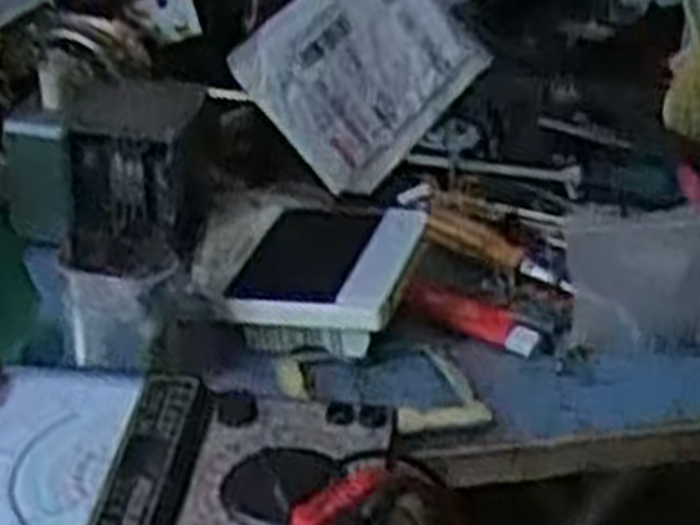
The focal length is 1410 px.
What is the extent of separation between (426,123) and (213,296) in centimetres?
23.9

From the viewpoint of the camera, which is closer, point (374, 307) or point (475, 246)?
point (374, 307)

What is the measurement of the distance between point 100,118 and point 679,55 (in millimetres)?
350

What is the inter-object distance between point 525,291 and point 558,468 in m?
0.118

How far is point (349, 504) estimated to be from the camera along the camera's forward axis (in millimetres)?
464

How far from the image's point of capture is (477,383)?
658mm

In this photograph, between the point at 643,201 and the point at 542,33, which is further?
the point at 542,33

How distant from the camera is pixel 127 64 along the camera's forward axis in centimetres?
79.7

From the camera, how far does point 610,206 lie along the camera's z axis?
0.770 m

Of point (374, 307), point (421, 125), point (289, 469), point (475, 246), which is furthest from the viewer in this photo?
point (421, 125)

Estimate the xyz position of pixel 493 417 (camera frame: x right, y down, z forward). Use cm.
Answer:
(6.3, 6.8, 61.7)

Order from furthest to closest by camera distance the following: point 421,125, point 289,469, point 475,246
point 421,125, point 475,246, point 289,469

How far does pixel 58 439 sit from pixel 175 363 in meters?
0.100

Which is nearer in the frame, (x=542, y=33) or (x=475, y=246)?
(x=475, y=246)

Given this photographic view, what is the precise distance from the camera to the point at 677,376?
659mm

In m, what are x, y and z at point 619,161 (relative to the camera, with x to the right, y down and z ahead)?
(0.154, -0.058, 0.802)

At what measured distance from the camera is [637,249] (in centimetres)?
72.8

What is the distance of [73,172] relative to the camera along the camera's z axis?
0.725 m

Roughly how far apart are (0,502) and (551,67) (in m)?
0.478

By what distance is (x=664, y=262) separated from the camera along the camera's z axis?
0.720m

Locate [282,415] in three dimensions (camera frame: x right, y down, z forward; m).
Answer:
(-0.026, 0.060, 0.550)

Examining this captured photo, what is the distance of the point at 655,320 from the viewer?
0.690m

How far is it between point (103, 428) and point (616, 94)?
432 millimetres
